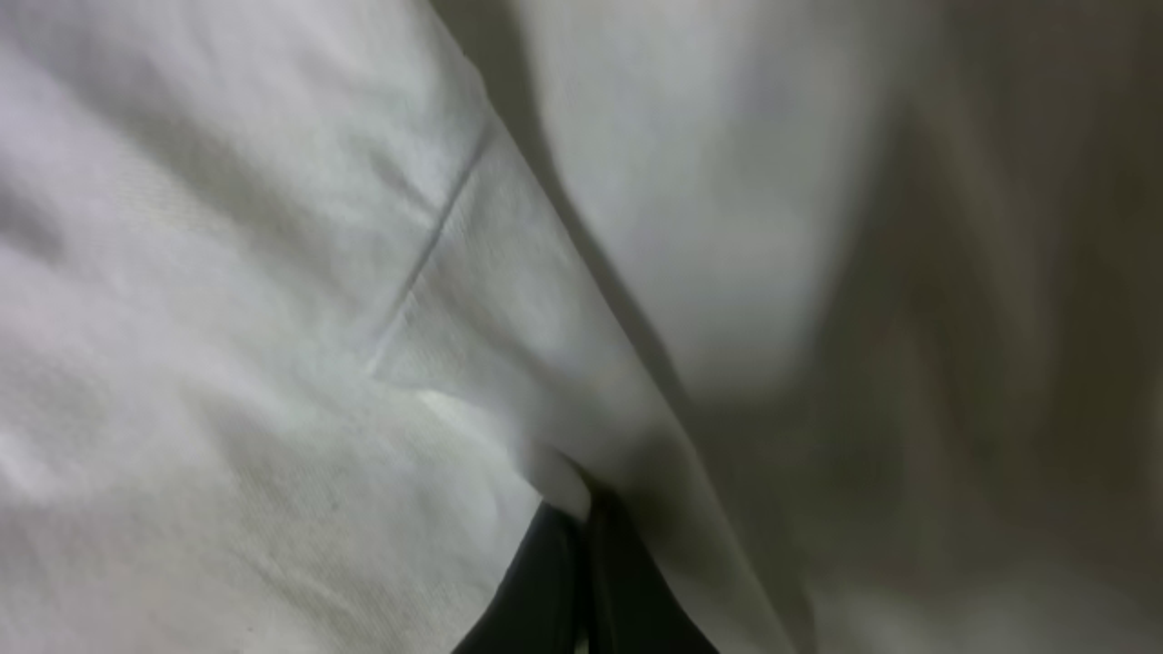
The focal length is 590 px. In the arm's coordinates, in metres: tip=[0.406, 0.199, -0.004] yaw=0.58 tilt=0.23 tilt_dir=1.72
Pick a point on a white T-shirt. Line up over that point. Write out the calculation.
White T-shirt: at (238, 327)
Going straight down, the gripper lands at: (573, 532)
Error right in the picture ≈ -0.050 m
Error up in the picture ≈ 0.034 m
Picture right, in the arm's axes = (cos(yaw), sin(yaw)) = (cos(0.58), sin(0.58)) = (0.836, 0.548)
Picture up, in the arm's axes = (-sin(yaw), cos(yaw)) = (-0.548, 0.836)
Move = error right × picture right + error up × picture up = -0.050 × (0.836, 0.548) + 0.034 × (-0.548, 0.836) = (-0.060, 0.001) m
Target = tip + move = (0.406, 0.199) + (-0.060, 0.001) = (0.346, 0.200) m
Distance to move = √((-0.060)² + 0.001²) = 0.060 m
Lined up to begin with (within 0.02 m)? 0.060 ≥ 0.02, so no
